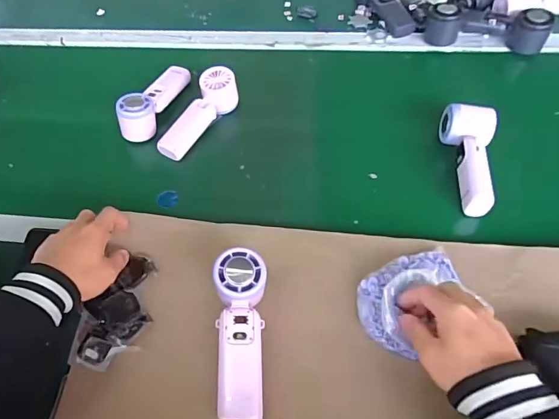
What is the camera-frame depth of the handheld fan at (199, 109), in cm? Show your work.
Edges: (231, 69), (173, 160)
True size across the line of sight: about 16.4 cm
Size in the image = sqrt((231 - 173)^2 + (160 - 69)^2) = 108 px
Focal length: about 440 px
Depth = focal length * true size / size in the image = 440 * 16.4 / 108 = 66.8 cm
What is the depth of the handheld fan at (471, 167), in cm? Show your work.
Edges: (471, 104), (468, 217)
True size across the line of sight: about 14.9 cm
Size in the image = sqrt((471 - 468)^2 + (217 - 104)^2) = 113 px
Depth = focal length * true size / size in the image = 440 * 14.9 / 113 = 58.0 cm
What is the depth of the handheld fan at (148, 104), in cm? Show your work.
Edges: (175, 65), (126, 140)
True size across the line of sight: about 14.2 cm
Size in the image = sqrt((175 - 126)^2 + (140 - 65)^2) = 90 px
Depth = focal length * true size / size in the image = 440 * 14.2 / 90 = 69.4 cm
